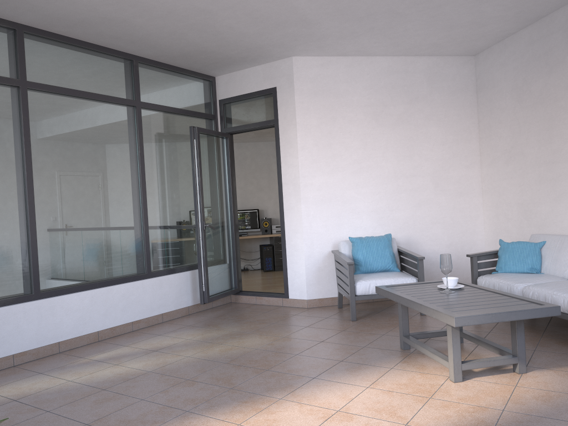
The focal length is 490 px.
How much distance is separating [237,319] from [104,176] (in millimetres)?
2031

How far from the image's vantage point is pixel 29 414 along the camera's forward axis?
3.01 m

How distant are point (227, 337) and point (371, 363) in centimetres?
153

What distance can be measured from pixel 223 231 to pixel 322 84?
212 centimetres

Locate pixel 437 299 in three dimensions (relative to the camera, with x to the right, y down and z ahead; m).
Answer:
(1.08, 0.61, 3.45)

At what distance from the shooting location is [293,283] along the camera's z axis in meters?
5.76

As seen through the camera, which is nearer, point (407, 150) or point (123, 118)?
point (123, 118)

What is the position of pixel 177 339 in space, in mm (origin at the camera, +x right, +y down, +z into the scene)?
(-994, 1186, 4602)

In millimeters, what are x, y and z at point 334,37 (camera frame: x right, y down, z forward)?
(525, -1815, 5086)

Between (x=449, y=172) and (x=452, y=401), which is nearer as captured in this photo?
(x=452, y=401)

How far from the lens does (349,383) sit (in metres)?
3.22

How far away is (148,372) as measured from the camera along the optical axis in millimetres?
3689

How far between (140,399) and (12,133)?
100 inches

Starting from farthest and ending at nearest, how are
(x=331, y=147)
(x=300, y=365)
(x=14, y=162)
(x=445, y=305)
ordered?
(x=331, y=147) > (x=14, y=162) > (x=300, y=365) > (x=445, y=305)

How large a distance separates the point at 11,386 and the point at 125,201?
210 centimetres

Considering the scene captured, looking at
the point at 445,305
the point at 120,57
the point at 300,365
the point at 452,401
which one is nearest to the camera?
the point at 452,401

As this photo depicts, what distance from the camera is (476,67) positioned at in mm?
6029

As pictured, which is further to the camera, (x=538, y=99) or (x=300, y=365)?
(x=538, y=99)

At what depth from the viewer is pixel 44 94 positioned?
4.43 meters

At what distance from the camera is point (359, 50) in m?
5.58

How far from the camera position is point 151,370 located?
12.3 ft

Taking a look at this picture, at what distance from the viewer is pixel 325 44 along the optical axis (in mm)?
5297

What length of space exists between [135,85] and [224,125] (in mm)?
1335
